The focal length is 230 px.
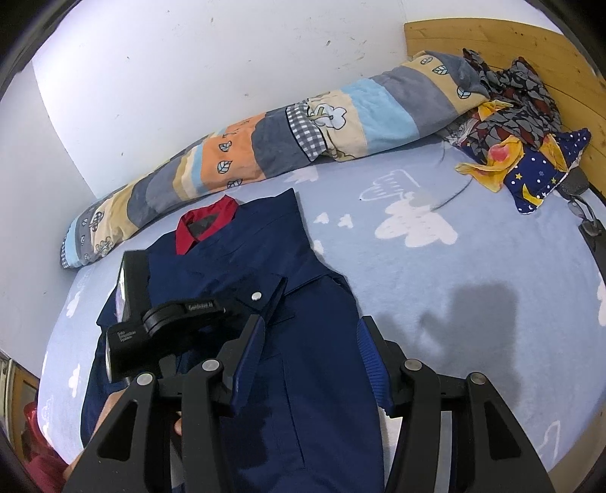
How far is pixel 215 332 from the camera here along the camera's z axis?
0.778ft

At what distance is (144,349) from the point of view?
0.131m

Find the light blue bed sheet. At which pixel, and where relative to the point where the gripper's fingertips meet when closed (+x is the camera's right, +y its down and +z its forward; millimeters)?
(473,303), offset (187, 13, 85)

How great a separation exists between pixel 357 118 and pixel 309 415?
1.805 feet

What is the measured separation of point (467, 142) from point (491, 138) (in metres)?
0.073

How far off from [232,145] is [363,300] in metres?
0.493

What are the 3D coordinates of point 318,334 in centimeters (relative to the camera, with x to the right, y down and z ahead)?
(1.0, 7.8, 23.6)

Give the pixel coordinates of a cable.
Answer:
[454,193]

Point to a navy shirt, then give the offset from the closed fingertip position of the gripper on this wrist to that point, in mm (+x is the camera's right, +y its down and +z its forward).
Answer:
(303,360), offset (-7, 65, 92)

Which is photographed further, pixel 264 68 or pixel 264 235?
pixel 264 68

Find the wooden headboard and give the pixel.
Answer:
(530,41)

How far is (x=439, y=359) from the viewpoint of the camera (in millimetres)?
190

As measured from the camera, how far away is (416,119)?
0.412 metres

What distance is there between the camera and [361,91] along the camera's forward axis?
1.603 ft

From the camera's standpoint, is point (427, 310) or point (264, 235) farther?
point (264, 235)

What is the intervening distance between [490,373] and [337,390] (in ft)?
0.522

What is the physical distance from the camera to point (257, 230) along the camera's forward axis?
38.7cm

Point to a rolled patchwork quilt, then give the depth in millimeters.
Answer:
(284, 140), 474 millimeters

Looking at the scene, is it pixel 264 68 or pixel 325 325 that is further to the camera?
pixel 264 68

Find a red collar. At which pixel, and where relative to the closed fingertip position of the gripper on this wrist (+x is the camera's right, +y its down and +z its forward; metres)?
(204,224), offset (-0.225, -0.113, 0.331)

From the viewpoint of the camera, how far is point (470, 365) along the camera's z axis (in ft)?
0.569

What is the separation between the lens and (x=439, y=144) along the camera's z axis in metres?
0.452

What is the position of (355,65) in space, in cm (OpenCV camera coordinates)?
(20.5, -86.1, 74.4)
